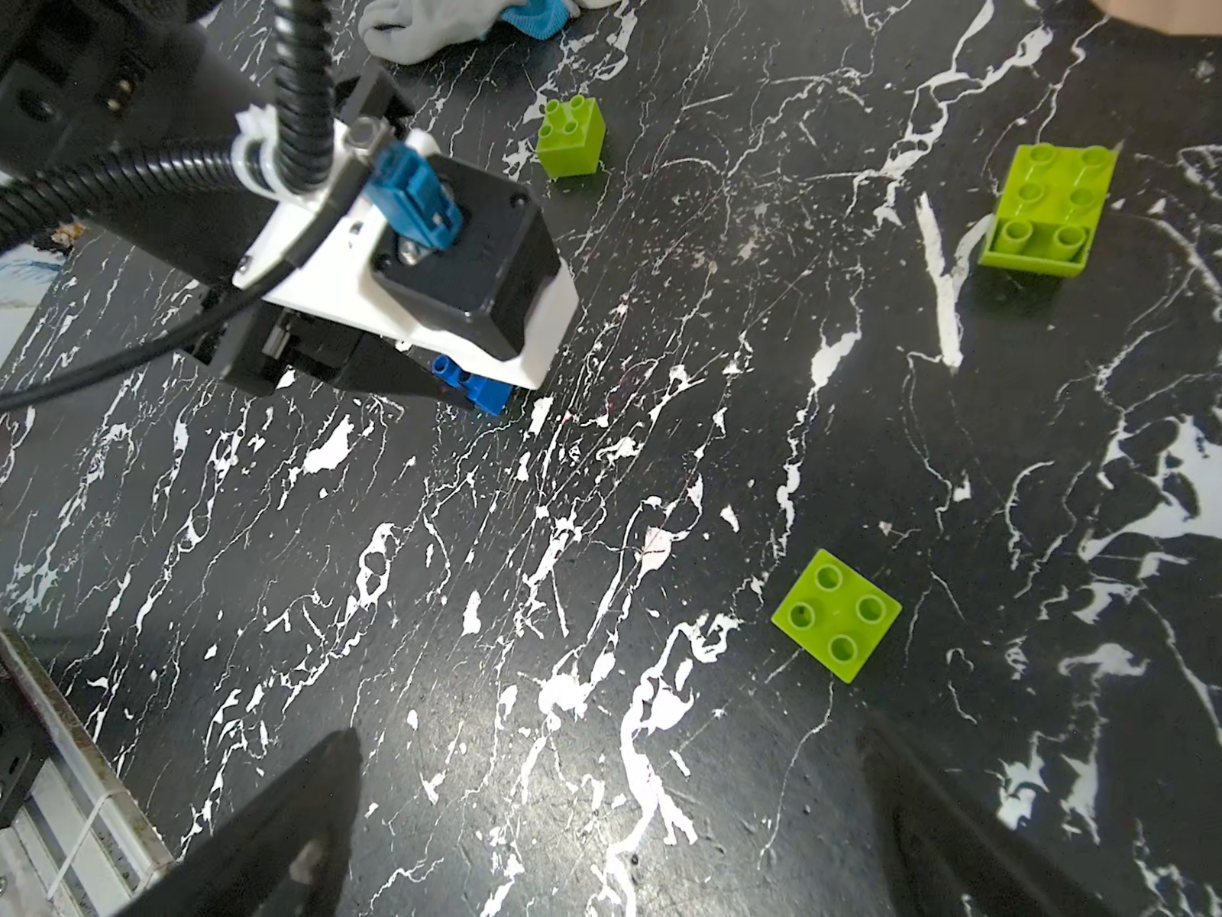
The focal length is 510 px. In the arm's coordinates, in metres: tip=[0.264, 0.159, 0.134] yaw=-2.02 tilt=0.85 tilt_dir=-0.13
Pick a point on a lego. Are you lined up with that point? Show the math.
Lego: pixel (571, 135)
Going straight down, the gripper lands at: (721, 704)
Offset right in the picture ≈ -0.063 m
Offset up in the picture ≈ 0.274 m
Picture right, in the arm's axes = (cos(yaw), sin(yaw)) = (cos(-2.02), sin(-2.02)) = (-0.434, -0.901)
Picture up, in the arm's axes = (-sin(yaw), cos(yaw)) = (0.901, -0.434)
Move = offset right · picture right + offset up · picture up = -0.063 · (-0.434, -0.901) + 0.274 · (0.901, -0.434) = (0.274, -0.062) m
New position = tip + move = (0.264, 0.159) + (0.274, -0.062) = (0.538, 0.097) m
Distance to move = √(0.274² + (-0.062)²) = 0.281 m
Lined up (within 0.02 m)? 0.281 ≥ 0.02, so no
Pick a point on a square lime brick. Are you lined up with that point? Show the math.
Square lime brick: pixel (836, 613)
Going straight down, the gripper lands at: (721, 704)
Offset right in the picture ≈ 0.045 m
Offset up in the picture ≈ 0.031 m
Picture right, in the arm's axes = (cos(yaw), sin(yaw)) = (cos(-2.02), sin(-2.02)) = (-0.434, -0.901)
Picture up, in the arm's axes = (-sin(yaw), cos(yaw)) = (0.901, -0.434)
Move = offset right · picture right + offset up · picture up = 0.045 · (-0.434, -0.901) + 0.031 · (0.901, -0.434) = (0.008, -0.054) m
New position = tip + move = (0.264, 0.159) + (0.008, -0.054) = (0.272, 0.105) m
Distance to move = √(0.008² + (-0.054)²) = 0.055 m
Lined up (within 0.02 m)? 0.055 ≥ 0.02, so no
